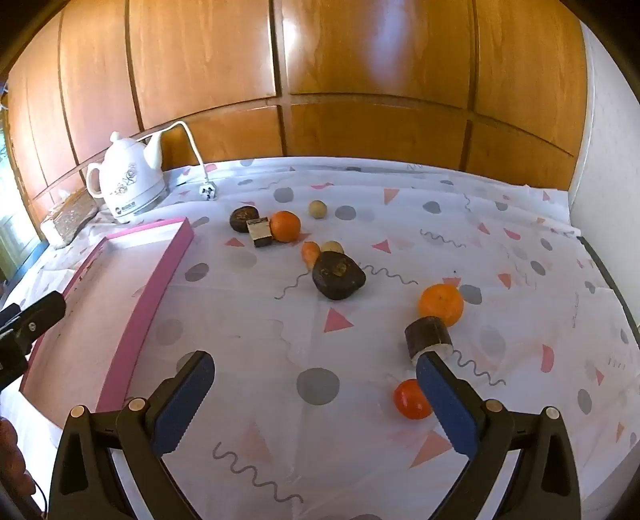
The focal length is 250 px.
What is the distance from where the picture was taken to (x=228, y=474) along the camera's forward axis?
11.6 cm

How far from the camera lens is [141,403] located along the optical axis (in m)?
0.06

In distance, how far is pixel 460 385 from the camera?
74mm

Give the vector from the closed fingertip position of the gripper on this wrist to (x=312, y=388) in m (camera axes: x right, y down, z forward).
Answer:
(-0.003, 0.042, 0.037)

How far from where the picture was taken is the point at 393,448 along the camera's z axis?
0.13 metres

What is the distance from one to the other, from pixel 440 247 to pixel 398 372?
0.612ft

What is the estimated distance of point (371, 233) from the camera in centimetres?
31.1

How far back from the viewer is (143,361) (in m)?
0.18

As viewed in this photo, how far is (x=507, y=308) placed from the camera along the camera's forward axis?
20.6 cm

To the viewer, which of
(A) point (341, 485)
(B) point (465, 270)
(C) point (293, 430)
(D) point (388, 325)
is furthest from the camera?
(B) point (465, 270)

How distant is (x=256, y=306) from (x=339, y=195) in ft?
0.71

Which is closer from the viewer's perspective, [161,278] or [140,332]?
[140,332]

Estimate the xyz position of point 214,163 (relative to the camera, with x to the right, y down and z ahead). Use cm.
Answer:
(-21.7, -24.9, 45.9)

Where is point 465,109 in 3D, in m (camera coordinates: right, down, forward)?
(0.304, -0.342, 0.336)

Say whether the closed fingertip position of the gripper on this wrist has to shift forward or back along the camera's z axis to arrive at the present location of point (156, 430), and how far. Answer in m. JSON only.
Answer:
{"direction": "back", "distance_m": 0.076}

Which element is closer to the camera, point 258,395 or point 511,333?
point 258,395

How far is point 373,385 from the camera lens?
165mm

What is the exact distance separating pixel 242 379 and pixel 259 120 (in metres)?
0.48

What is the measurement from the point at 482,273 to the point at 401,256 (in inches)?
4.19

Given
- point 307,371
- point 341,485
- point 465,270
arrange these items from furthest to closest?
point 465,270 > point 307,371 > point 341,485

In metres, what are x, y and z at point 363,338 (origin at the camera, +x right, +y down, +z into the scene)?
(0.041, 0.049, 0.197)

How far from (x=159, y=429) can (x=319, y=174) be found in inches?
17.74

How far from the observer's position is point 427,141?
1.333 ft

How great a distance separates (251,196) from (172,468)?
367 mm

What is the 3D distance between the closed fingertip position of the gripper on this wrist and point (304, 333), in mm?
74

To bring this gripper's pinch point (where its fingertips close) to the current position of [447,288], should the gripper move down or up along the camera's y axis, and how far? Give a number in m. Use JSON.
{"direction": "up", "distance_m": 0.028}
